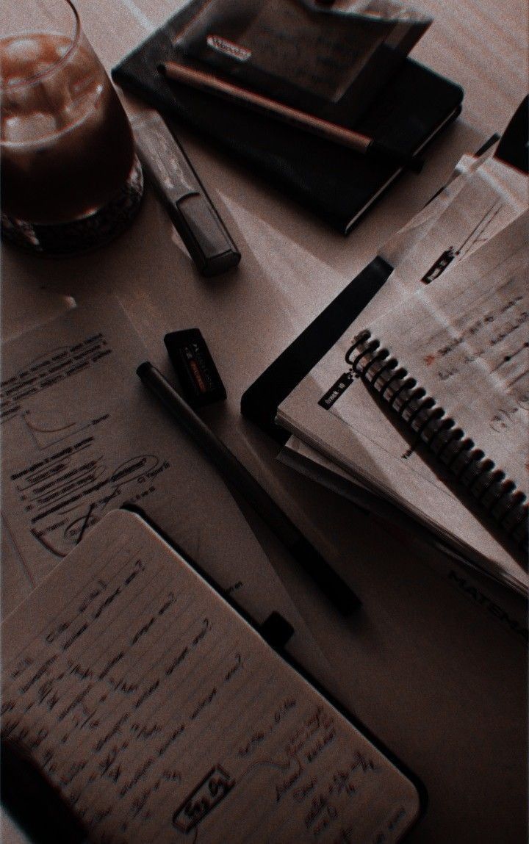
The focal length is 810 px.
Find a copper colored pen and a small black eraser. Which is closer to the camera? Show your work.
Copper colored pen: at (289, 114), depth ≈ 39.7 cm
Small black eraser: at (194, 367), depth ≈ 36.0 cm
Comparison: 36.0 < 39.7
Closer to the camera: small black eraser
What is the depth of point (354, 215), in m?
0.384
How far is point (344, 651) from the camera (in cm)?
32.6
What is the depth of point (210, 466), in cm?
35.2
